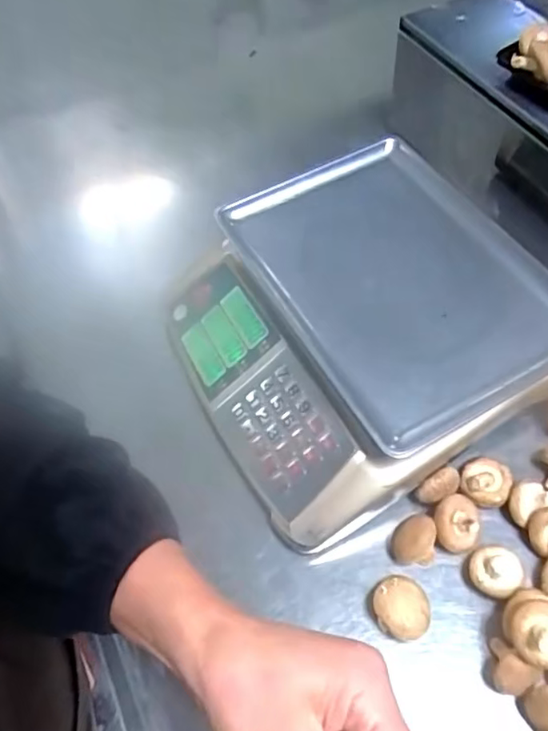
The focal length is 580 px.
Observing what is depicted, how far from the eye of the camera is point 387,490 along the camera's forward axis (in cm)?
49.7

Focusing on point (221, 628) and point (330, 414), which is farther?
point (330, 414)

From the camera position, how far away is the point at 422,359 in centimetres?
51.9

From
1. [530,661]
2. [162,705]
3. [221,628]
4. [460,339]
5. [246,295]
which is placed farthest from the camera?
[246,295]

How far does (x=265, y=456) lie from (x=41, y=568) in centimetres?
27.8

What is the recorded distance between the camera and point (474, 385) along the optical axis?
49.9 cm

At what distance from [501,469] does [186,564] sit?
346 millimetres

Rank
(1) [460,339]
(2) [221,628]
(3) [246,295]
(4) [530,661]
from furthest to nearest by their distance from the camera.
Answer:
(3) [246,295] → (1) [460,339] → (4) [530,661] → (2) [221,628]

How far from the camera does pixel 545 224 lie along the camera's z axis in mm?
688

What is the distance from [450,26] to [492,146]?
158 millimetres

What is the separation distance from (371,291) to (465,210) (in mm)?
142

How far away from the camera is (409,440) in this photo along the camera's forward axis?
465mm

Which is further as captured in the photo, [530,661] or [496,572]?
[496,572]

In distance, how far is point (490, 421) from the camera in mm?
518

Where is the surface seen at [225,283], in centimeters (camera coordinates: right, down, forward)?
(-5.2, -8.7, 61.9)

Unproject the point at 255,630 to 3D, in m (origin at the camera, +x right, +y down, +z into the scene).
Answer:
(-0.008, 0.123, 0.274)

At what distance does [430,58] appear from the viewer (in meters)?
0.698

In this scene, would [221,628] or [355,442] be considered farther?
[355,442]

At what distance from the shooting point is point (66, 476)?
0.325 meters

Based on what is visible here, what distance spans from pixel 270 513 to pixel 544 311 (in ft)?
1.039

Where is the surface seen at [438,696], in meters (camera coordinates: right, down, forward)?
(0.130, 0.262, 0.464)

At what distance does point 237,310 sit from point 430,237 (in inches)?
8.29

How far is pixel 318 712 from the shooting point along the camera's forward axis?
0.801 feet
